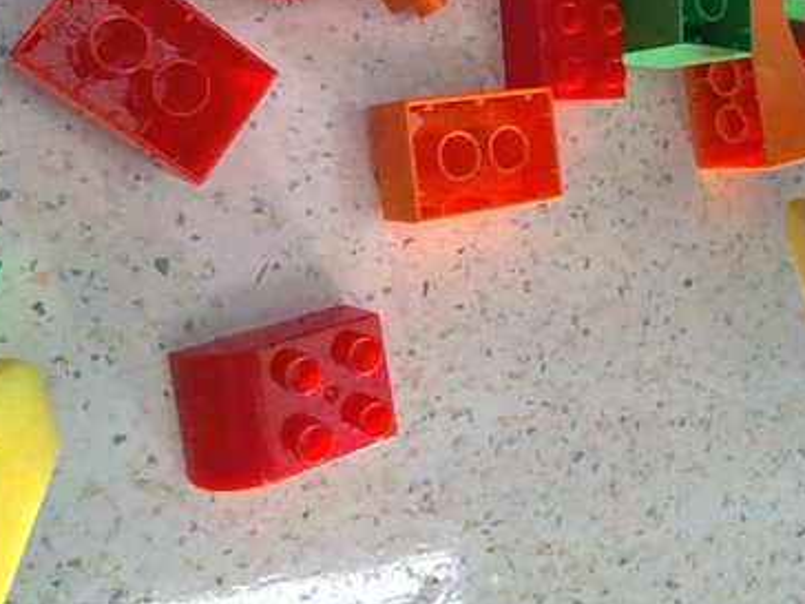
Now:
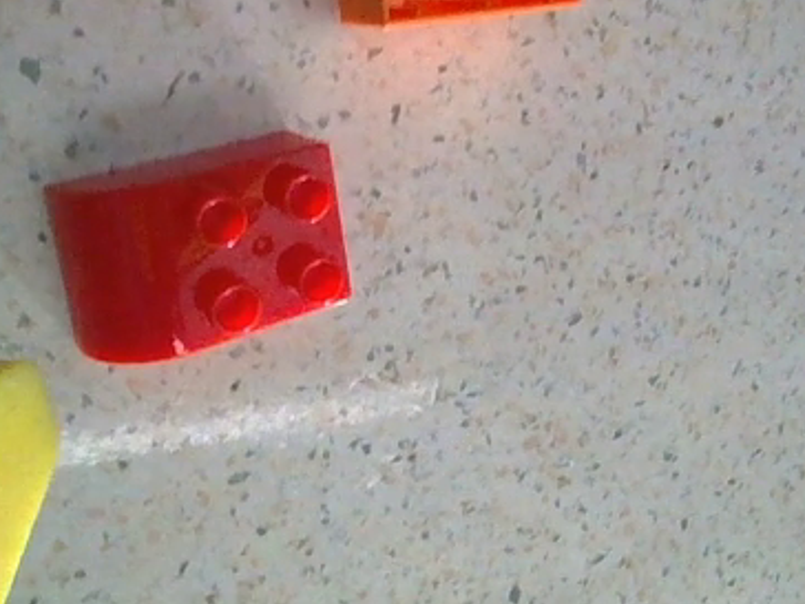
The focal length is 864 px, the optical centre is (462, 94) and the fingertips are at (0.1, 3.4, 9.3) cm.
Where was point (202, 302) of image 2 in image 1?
[286, 439]
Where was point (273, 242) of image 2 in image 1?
[339, 390]
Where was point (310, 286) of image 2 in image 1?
[368, 424]
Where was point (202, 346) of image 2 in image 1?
[286, 475]
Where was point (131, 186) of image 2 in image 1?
[233, 350]
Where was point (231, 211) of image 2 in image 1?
[309, 366]
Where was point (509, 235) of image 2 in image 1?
[519, 384]
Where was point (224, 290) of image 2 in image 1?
[305, 429]
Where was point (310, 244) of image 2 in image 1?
[366, 392]
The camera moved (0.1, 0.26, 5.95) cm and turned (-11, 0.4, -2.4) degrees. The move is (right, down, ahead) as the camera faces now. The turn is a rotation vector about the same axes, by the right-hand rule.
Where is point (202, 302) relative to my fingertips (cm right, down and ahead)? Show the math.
In image 1: (286, 439)
Lens distortion: small
With the camera's turn undone = (286, 439) rotated by (11, -0.4, 2.4) degrees = (279, 251)
Disparity in x = 279 − 202 = 77 px
Pixels from centre = 279 − 462 = -183 px
Depth = (focal length × move right − pixels from centre × move ahead) ÷ disparity = (864 × 0.1 − (-183) × 5.95) ÷ 77 = (86.4 − (-1088.85)) ÷ 77 = 1175.25 ÷ 77 = 15.3 cm
Right of the camera = (x − centre x) × depth ÷ focal length = (202 − 462) × 15.3 ÷ 864 = -4.6 cm
Down from the camera = (y − centre y) × depth ÷ focal length = (302 − 94) × 15.3 ÷ 864 = 3.7 cm
Offset = (right, down, depth) − fingertips = (-4.6, 3.7, 15.3) − (0.1, 3.4, 9.3) = (-4.7, 0.3, 6.0) cm
If I closed now, would that point be between the fingertips? no
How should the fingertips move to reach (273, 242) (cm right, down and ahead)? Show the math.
In image 1: (339, 390)
Lens distortion: small
With the camera's turn undone = (339, 390) rotated by (11, -0.4, 2.4) degrees = (330, 209)
Disparity in x = 330 − 273 = 57 px
Pixels from centre = 330 − 462 = -132 px
Depth = (focal length × move right − pixels from centre × move ahead) ÷ disparity = (864 × 0.1 − (-132) × 5.95) ÷ 57 = (86.4 − (-785.4)) ÷ 57 = 871.8 ÷ 57 = 15.3 cm
Right of the camera = (x − centre x) × depth ÷ focal length = (273 − 462) × 15.3 ÷ 864 = -3.3 cm
Down from the camera = (y − centre y) × depth ÷ focal length = (242 − 94) × 15.3 ÷ 864 = 2.6 cm
Offset = (right, down, depth) − fingertips = (-3.3, 2.6, 15.3) − (0.1, 3.4, 9.3) = (-3.4, -0.8, 6.0) cm
If I closed now, would that point be between the fingertips? no
